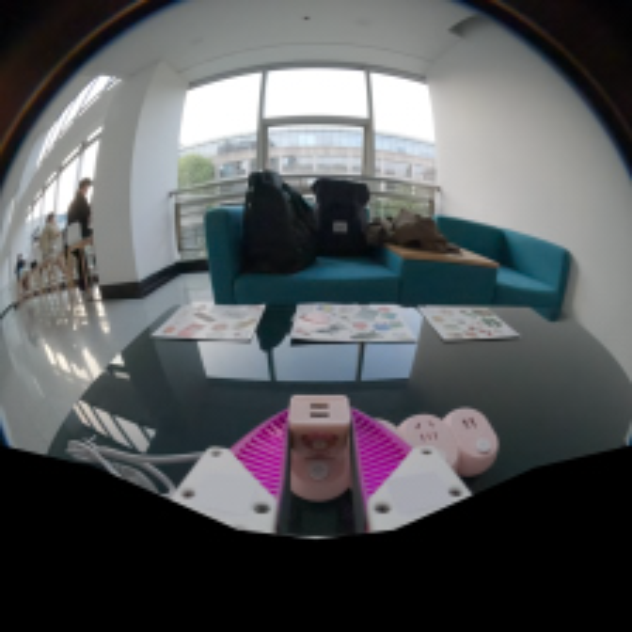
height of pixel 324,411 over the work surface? 0.095 metres
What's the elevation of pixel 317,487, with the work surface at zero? 0.027 metres
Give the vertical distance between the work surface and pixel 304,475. 0.037 metres
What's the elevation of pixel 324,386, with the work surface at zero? 0.000 metres
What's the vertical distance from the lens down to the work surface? 0.202 metres
